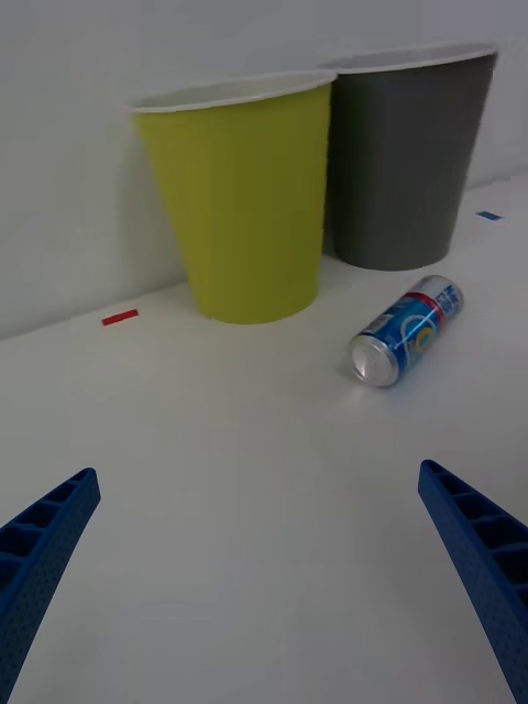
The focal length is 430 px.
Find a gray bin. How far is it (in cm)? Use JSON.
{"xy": [402, 145], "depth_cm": 45.9}
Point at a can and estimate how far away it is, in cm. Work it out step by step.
Pixel: (398, 338)
Edges: (387, 309), (425, 350)
Apparent span = sqrt((425 - 387)^2 + (350 - 309)^2) = 56 px
Real span ≈ 5.1 cm
Distance from the camera = focal length * real span / apparent span = 430 * 5.1 / 56 = 39.2 cm
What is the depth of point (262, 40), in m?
0.51
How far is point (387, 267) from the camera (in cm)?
56.2
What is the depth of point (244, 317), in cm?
50.0
